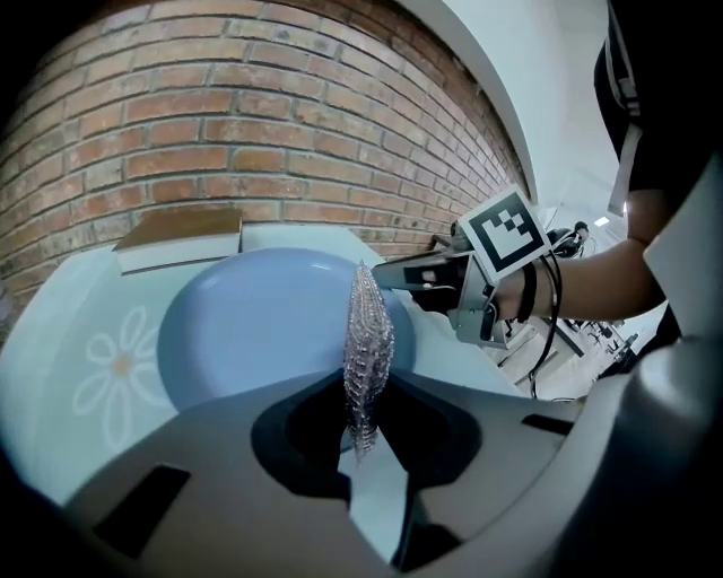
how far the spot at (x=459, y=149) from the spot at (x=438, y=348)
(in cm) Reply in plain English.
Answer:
Best guess: 79.0 centimetres.
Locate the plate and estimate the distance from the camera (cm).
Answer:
(x=250, y=327), 16.5 centimetres
